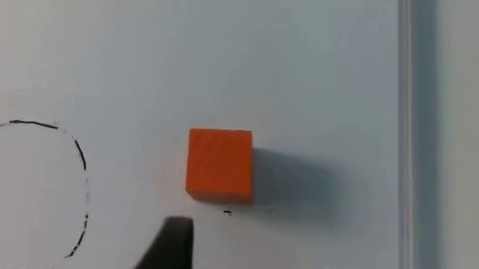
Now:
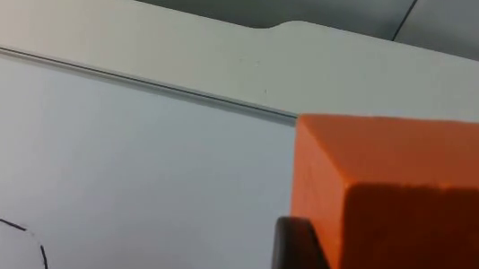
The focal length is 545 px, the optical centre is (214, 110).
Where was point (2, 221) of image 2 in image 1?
[34, 123]
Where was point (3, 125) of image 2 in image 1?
[16, 29]
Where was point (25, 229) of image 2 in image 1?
[57, 127]
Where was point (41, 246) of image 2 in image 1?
[75, 140]
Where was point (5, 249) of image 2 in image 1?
[42, 149]
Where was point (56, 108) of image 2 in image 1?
[66, 2]
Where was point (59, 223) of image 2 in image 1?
[88, 116]
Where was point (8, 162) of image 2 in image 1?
[29, 65]
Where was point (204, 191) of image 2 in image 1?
[230, 60]
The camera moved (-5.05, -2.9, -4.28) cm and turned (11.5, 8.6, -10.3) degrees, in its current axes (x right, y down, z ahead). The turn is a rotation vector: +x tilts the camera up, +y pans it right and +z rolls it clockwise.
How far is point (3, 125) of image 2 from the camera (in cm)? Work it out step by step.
In image 1: (16, 29)
Lens distortion: small
With the camera's turn undone = (16, 29) rotated by (-11.5, -8.6, 10.3) degrees = (-69, 94)
Disparity in x = -69 − 3 = -72 px
Pixels from centre = -69 − 214 = -283 px
Depth = (focal length × move right − pixels from centre × move ahead) ÷ disparity = (545 × (-5.05) − (-283) × (-4.28)) ÷ (-72) = (-2752.25 − 1211.24) ÷ (-72) = -3963.49 ÷ (-72) = 55.0 cm
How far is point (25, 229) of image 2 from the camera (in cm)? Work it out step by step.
In image 1: (57, 127)
Lens distortion: small
With the camera's turn undone = (57, 127) rotated by (-11.5, -8.6, 10.3) degrees = (-52, 204)
Disparity in x = -52 − 25 = -77 px
Pixels from centre = -52 − 214 = -266 px
Depth = (focal length × move right − pixels from centre × move ahead) ÷ disparity = (545 × (-5.05) − (-266) × (-4.28)) ÷ (-77) = (-2752.25 − 1138.48) ÷ (-77) = -3890.73 ÷ (-77) = 50.5 cm
